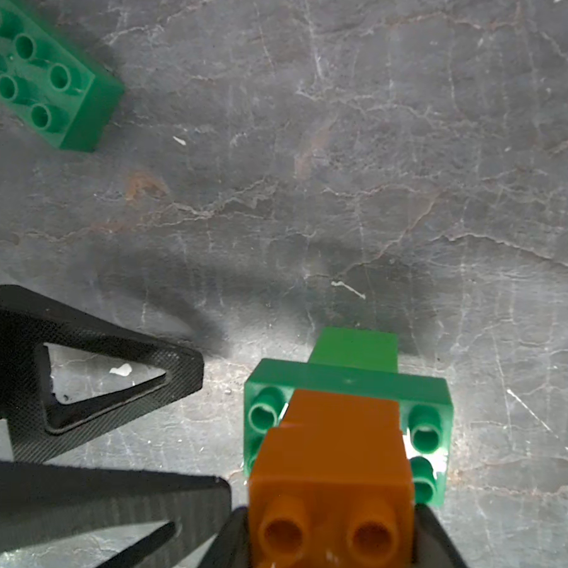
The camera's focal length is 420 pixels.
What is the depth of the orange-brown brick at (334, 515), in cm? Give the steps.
True size ≈ 3.2 cm
Edges: (249, 512), (413, 519)
Size in pixels = √((413 − 249)² + (519 − 512)²) = 164 px
Depth = focal length × true size / size in pixels = 420 × 3.2 / 164 = 8.2 cm
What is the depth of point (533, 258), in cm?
16.6
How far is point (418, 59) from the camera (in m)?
0.158
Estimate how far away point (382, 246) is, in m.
0.173
